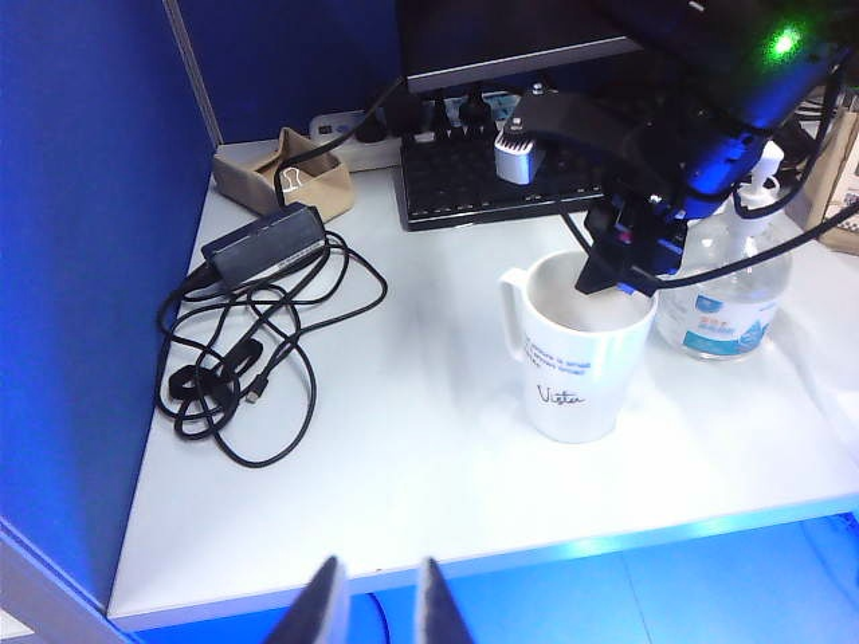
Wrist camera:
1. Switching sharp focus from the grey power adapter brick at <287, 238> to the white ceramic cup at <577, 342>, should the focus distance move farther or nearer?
nearer
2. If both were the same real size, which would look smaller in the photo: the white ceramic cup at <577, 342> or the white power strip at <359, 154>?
the white power strip
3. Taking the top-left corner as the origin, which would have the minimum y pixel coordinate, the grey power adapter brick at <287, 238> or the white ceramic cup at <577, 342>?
the grey power adapter brick
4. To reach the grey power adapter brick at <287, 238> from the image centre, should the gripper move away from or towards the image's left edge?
towards
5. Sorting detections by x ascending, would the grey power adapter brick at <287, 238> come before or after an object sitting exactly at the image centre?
before
